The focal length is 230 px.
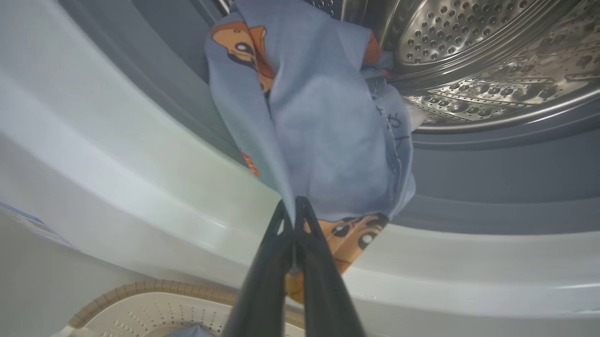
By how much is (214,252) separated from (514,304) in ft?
0.668

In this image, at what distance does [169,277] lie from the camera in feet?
0.630

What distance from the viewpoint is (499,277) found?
0.142 meters

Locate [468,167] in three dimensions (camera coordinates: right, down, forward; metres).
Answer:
(0.090, 0.002, 0.119)

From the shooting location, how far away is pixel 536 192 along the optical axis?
99mm

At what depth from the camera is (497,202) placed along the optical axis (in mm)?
100

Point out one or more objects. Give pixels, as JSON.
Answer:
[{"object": "steel drum", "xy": [468, 56]}, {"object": "light blue garment", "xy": [323, 141]}]

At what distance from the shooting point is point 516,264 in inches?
5.28

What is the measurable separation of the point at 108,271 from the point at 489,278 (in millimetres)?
309

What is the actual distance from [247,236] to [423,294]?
13.1 centimetres

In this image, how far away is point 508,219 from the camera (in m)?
0.108

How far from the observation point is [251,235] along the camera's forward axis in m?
0.159

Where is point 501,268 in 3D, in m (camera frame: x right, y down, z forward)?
(0.127, 0.066, 0.139)

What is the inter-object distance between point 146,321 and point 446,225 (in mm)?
290

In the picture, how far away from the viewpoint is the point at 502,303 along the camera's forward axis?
0.145 m
